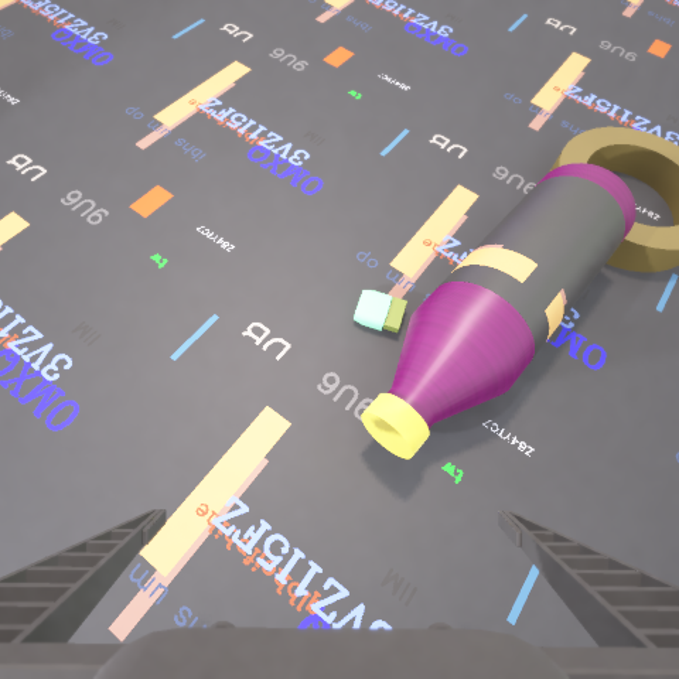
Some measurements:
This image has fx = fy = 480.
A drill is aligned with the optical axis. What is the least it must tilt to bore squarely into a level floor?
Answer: roughly 28 degrees
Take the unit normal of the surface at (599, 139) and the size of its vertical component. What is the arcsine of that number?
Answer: roughly 89 degrees
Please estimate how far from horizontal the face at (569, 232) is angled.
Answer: roughly 9 degrees
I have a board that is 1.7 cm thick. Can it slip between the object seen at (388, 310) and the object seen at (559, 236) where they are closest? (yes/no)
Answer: no
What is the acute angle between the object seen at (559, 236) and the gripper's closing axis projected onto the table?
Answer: roughly 48 degrees
